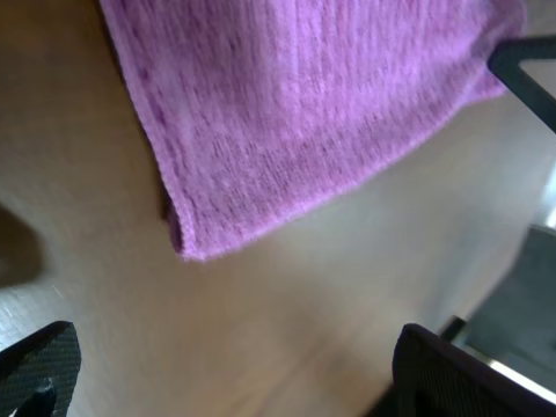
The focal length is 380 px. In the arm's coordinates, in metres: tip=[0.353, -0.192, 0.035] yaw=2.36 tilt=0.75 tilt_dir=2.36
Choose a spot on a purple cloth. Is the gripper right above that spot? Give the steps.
Purple cloth: at (291, 90)
Where the gripper would land: (138, 266)
Error right in the picture ≈ 0.065 m
Error up in the picture ≈ 0.051 m
Picture right, in the arm's axes = (cos(yaw), sin(yaw)) = (cos(2.36), sin(2.36)) = (-0.710, 0.704)
Picture up, in the arm's axes = (-sin(yaw), cos(yaw)) = (-0.704, -0.710)
Move = error right × picture right + error up × picture up = 0.065 × (-0.710, 0.704) + 0.051 × (-0.704, -0.710) = (-0.082, 0.010) m
Goal = tip + move = (0.353, -0.192) + (-0.082, 0.010) = (0.271, -0.182) m
Length of the move = √((-0.082)² + 0.010²) = 0.083 m
Lined up (within 0.02 m)? 0.083 ≥ 0.02, so no
